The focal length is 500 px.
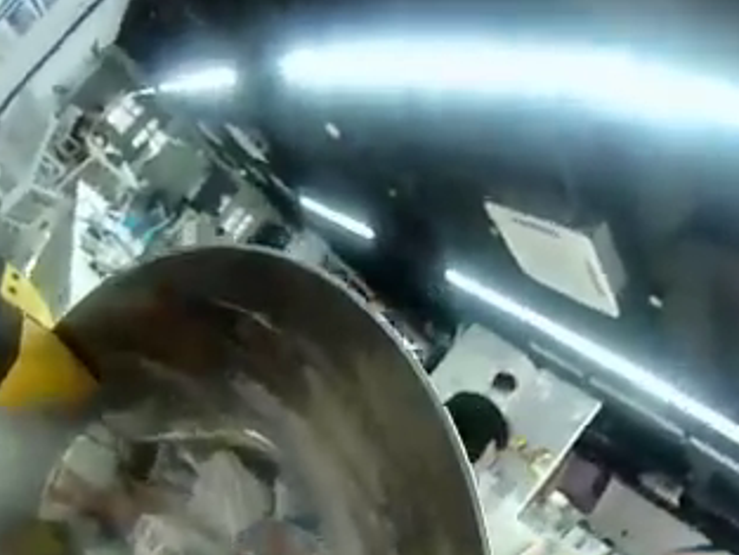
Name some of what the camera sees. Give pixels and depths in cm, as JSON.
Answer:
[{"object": "bowl", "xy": [232, 542], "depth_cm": 15.3}]

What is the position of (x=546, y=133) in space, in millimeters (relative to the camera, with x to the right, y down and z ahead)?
(1005, -895, 2791)

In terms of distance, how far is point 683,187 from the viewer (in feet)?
7.372

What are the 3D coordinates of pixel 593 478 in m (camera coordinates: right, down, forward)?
(1.694, 1.538, 3.338)

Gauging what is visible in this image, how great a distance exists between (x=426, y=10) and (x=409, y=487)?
3082 millimetres

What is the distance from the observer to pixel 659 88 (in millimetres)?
1945

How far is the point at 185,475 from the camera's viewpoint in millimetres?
166

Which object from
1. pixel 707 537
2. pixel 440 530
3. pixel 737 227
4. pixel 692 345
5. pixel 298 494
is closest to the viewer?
pixel 440 530

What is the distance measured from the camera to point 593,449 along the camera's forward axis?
455.3cm

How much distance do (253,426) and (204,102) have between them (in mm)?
6267

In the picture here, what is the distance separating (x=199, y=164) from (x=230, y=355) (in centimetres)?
636.3

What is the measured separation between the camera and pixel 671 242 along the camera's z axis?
259.5cm

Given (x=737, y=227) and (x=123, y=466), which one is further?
(x=737, y=227)

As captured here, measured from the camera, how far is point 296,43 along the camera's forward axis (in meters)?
3.880

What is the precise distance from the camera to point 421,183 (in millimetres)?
4340

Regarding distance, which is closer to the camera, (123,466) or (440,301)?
(123,466)

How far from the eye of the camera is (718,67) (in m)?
1.604

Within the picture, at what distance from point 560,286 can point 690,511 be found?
123.95 inches
